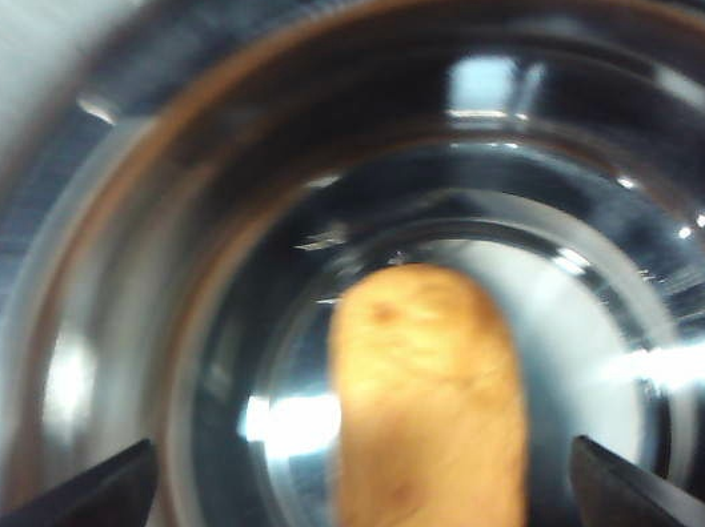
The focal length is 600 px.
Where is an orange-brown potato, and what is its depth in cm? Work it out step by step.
Location: (425, 434)
Edge pixels: (336, 444), (528, 440)
Size in the image = sqrt((528 - 336)^2 + (444 - 440)^2) = 192 px
Real size ≈ 4.7 cm
Depth = focal length * real size / size in the image = 600 * 4.7 / 192 = 14.7 cm
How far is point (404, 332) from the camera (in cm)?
14.7
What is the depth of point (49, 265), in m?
0.143
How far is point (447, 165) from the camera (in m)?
0.187
